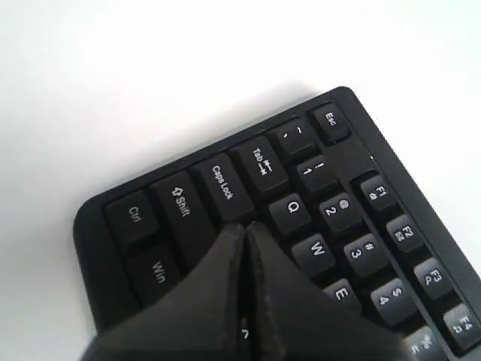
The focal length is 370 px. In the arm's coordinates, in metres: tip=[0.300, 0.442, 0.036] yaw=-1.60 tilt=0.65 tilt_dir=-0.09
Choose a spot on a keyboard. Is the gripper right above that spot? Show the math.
Keyboard: pixel (314, 172)
Going straight down, the gripper lands at: (236, 271)
Error right in the picture ≈ 0.032 m
Error up in the picture ≈ 0.042 m
Picture right, in the arm's axes = (cos(yaw), sin(yaw)) = (cos(-1.60), sin(-1.60)) = (-0.029, -1.000)
Picture up, in the arm's axes = (-sin(yaw), cos(yaw)) = (1.000, -0.029)
Move = error right * picture right + error up * picture up = 0.032 * (-0.029, -1.000) + 0.042 * (1.000, -0.029) = (0.041, -0.033) m
New position = tip + move = (0.300, 0.442) + (0.041, -0.033) = (0.341, 0.409) m
Distance to move = sqrt(0.041^2 + (-0.033)^2) = 0.053 m
Lined up (within 0.02 m)? 0.053 >= 0.02, so no
